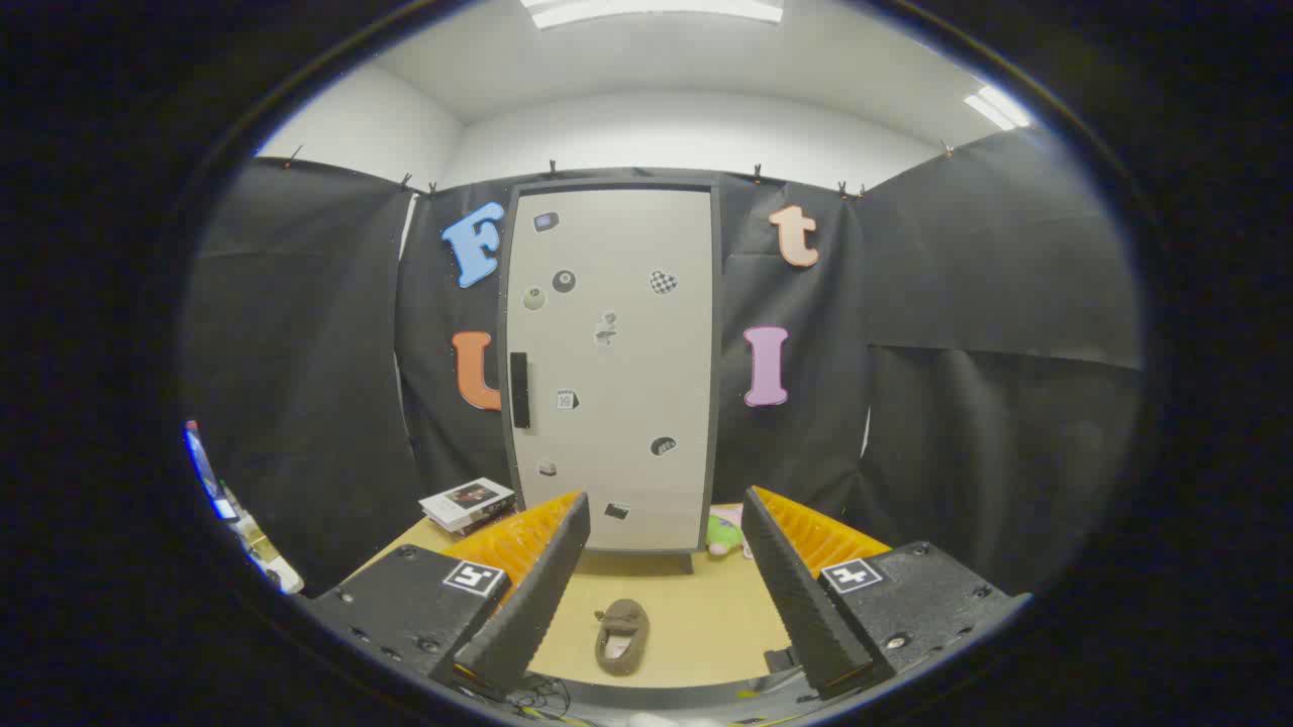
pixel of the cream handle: no cream handle in this image
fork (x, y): not in view
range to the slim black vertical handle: 20.7 inches
